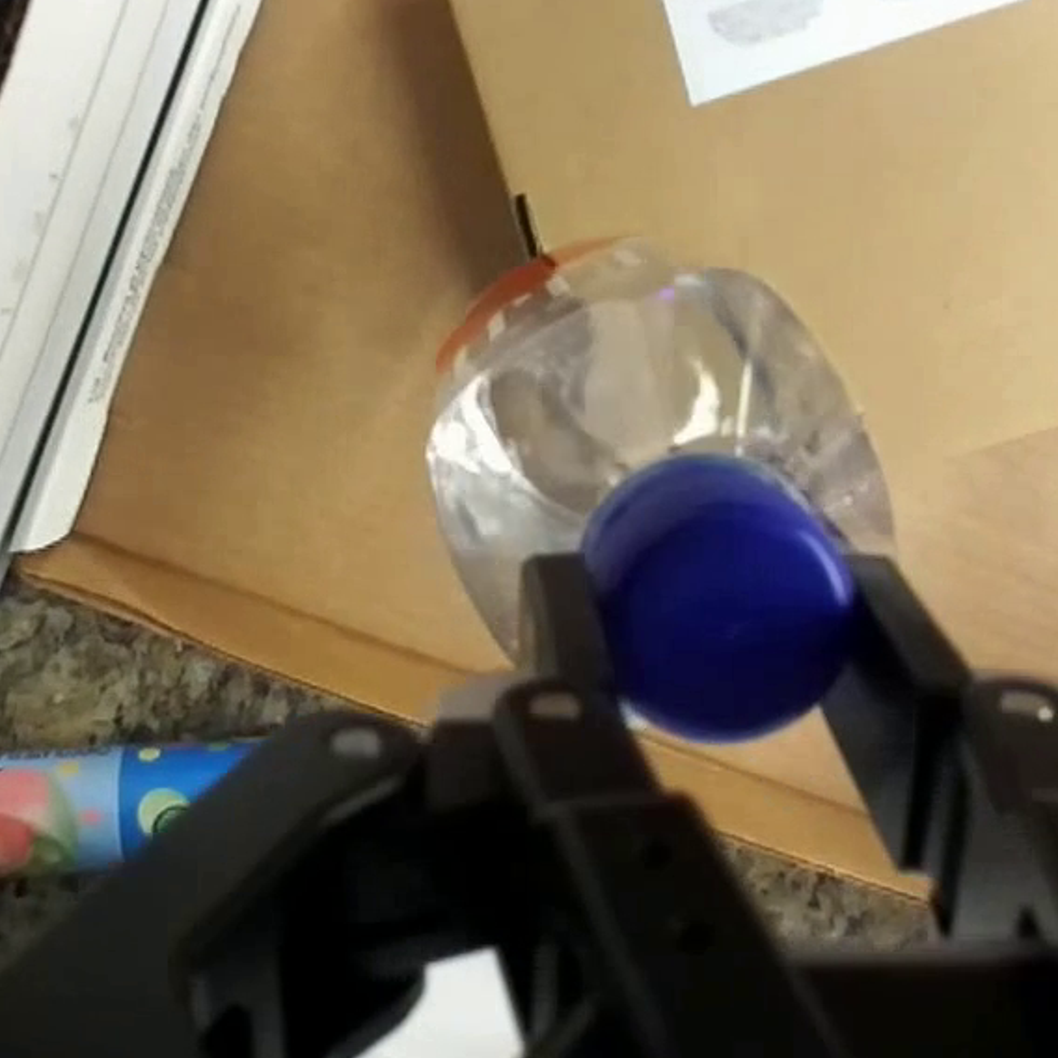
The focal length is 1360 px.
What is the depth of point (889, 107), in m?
0.35
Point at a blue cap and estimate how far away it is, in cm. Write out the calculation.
Position in the image: (710, 554)
Opposite edges: (687, 457), (762, 732)
Size in the image = √((762 − 687)² + (732 − 457)²) = 285 px
Real size ≈ 3.2 cm
Distance = focal length × real size / size in the image = 1360 × 3.2 / 285 = 15.3 cm
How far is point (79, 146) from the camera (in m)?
0.27
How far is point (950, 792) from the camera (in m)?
0.13
